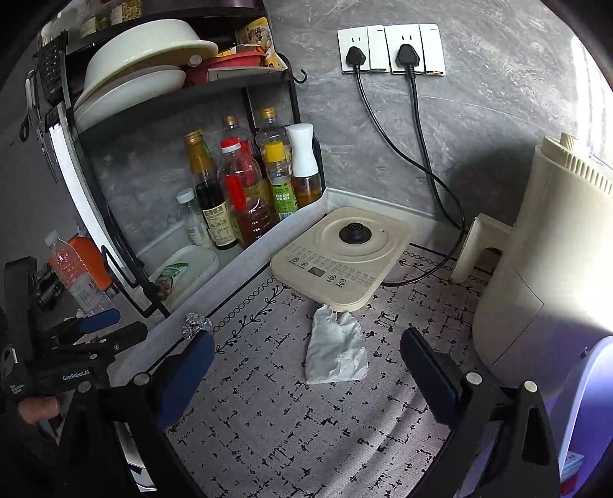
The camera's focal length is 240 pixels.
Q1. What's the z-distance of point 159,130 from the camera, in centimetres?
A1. Roughly 35.6 centimetres

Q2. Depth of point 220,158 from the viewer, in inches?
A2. Roughly 14.2 inches

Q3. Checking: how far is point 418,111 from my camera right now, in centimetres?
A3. Roughly 27.3 centimetres

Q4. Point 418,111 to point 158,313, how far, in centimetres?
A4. Roughly 52.4 centimetres

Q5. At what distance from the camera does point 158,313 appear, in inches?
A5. Roughly 12.9 inches

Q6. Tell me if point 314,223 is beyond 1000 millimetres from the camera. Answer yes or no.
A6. No

